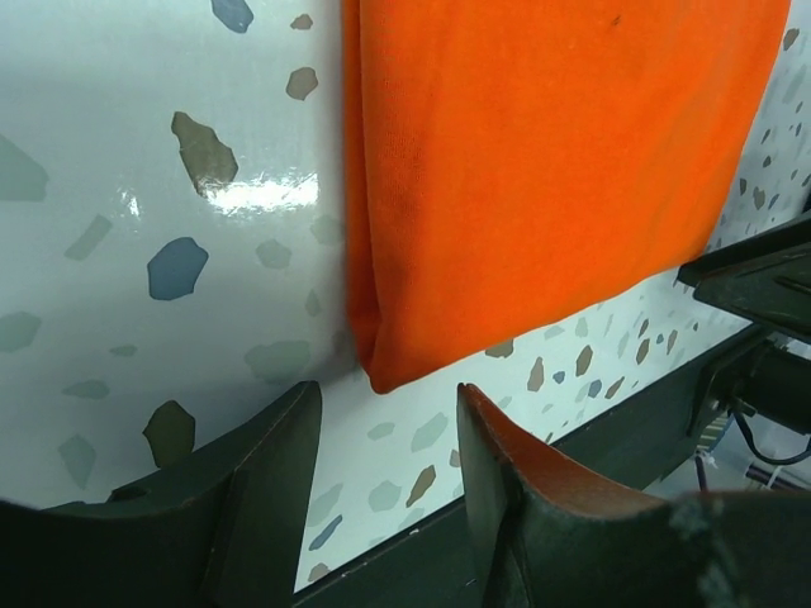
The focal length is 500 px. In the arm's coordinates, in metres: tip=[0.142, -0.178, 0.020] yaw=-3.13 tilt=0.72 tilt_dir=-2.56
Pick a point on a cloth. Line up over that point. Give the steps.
Cloth: at (541, 151)
Where the gripper would land: (379, 383)
Offset right in the picture ≈ 0.058 m
Offset up in the picture ≈ 0.063 m
Picture right, in the arm's axes = (cos(yaw), sin(yaw)) = (cos(-3.13), sin(-3.13)) = (-1.000, -0.012)
Picture up, in the arm's axes = (-sin(yaw), cos(yaw)) = (0.012, -1.000)
Move = offset right · picture right + offset up · picture up = 0.058 · (-1.000, -0.012) + 0.063 · (0.012, -1.000) = (-0.057, -0.064) m
New position = tip + move = (0.142, -0.178) + (-0.057, -0.064) = (0.085, -0.242) m
Length of the move = √((-0.057)² + (-0.064)²) = 0.086 m
Already lined up (within 0.02 m)? 0.086 ≥ 0.02, so no
